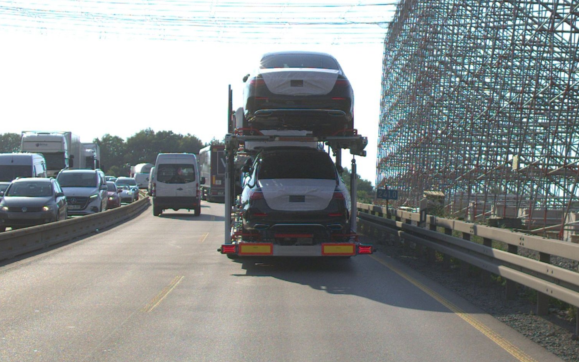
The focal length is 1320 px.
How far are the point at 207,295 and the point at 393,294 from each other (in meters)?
2.52

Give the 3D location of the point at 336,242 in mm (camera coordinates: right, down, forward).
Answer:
(798, 1026, 22298)

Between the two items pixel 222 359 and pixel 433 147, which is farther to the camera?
pixel 433 147

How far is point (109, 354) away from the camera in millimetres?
11532

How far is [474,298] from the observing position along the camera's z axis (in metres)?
17.2

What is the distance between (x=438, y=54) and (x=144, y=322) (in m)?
65.4

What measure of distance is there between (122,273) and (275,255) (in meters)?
2.48

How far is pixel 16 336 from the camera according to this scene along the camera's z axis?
41.9 ft

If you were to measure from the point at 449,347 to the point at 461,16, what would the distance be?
57152 millimetres

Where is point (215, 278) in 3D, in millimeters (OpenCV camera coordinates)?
(-1142, 1501, 20541)

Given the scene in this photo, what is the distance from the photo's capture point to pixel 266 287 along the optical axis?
1893cm

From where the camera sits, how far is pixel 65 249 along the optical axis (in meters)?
28.1

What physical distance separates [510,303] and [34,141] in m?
52.9

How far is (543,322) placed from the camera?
47.2 ft

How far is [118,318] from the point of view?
47.7ft

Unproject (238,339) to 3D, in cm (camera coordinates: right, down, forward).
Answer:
(-49, 152, 1280)

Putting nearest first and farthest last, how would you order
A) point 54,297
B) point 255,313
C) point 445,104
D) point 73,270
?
1. point 255,313
2. point 54,297
3. point 73,270
4. point 445,104

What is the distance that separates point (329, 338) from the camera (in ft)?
42.2

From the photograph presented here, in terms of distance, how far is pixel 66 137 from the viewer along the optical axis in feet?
220

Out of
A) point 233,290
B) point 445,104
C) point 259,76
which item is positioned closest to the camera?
point 233,290

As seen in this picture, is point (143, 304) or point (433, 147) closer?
point (143, 304)

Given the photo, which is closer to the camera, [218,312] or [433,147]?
[218,312]

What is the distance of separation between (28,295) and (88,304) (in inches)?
58.4
